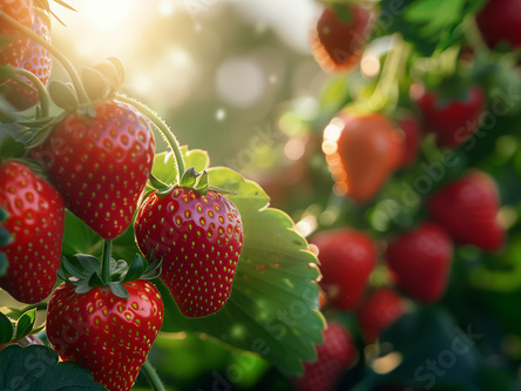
How much is the distance from the blurred strawberry at pixel <32, 65> to the green leaf at pixel <257, 280>? A rough figure will do.
=> 112 millimetres
Find the distance between the ripe red strawberry at pixel <27, 229> and the strawberry calyx at pixel <107, 271>. A rough figure will do.
=> 37 millimetres
How far is the spot at <107, 305> to the green stem at pixel <162, 130>? A rough figure will do.
=> 53 millimetres
How far is the strawberry calyx at pixel <107, 271> from where the picture was taken? A rough figure will do.
=> 295 millimetres
How far is the green stem at pixel <162, 130> from me, looking through this camera? A rough figure will do.
=> 293 millimetres
What's the range from the camera to the ripe red strawberry at pixel <27, 229>? A rough figure will do.
=> 265 millimetres
Tell me the distance from the viewpoint to the green leaf at pixel <257, 280>. A rough figure will do.
=> 348 millimetres
